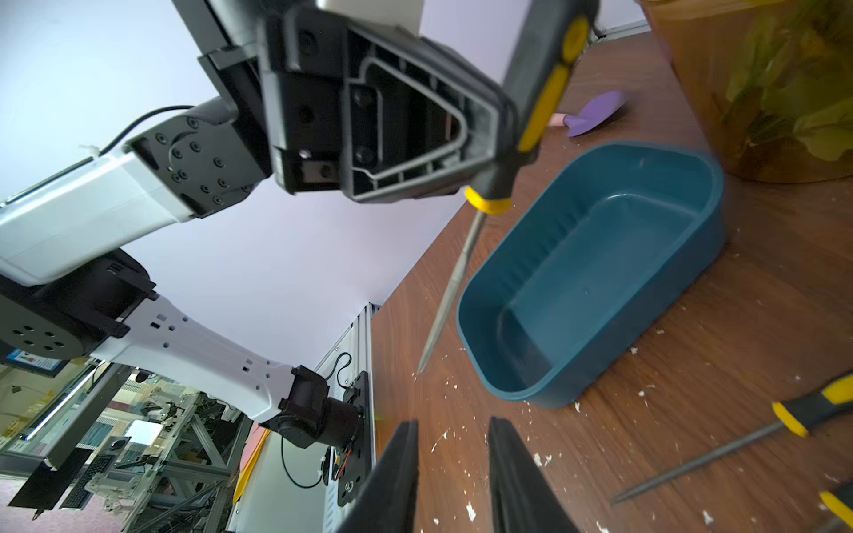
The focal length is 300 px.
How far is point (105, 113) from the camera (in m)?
0.468
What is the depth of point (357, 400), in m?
0.542
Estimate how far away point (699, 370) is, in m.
0.212
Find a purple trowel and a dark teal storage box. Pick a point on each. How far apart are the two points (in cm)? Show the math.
Purple trowel: at (605, 104), depth ≈ 42.8 cm
Dark teal storage box: at (620, 234), depth ≈ 31.3 cm
Difference in the image plane ≈ 19.2 cm
Depth difference = 42.8 - 31.3 = 11.5 cm
Total distance = √(difference in the image plane² + depth difference²) = √(19.2² + 11.5²) = 22.4 cm
